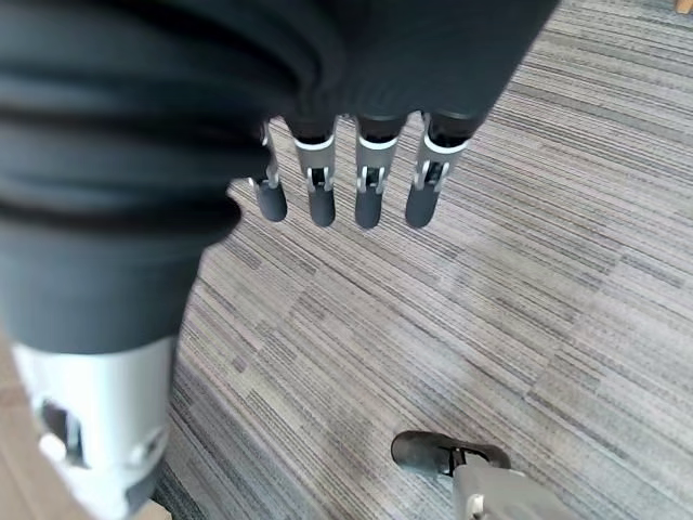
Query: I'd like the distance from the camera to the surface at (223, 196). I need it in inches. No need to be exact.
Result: Approximately 3 in.
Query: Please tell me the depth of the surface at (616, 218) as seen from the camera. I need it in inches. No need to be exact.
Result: Looks like 22 in.
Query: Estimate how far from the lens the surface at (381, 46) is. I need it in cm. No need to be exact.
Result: I'd say 6 cm.
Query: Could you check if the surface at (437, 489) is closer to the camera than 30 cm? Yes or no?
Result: no
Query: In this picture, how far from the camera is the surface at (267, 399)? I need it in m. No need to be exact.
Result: Somewhere near 0.67 m.
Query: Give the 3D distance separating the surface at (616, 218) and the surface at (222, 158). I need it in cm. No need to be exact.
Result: About 69 cm apart.
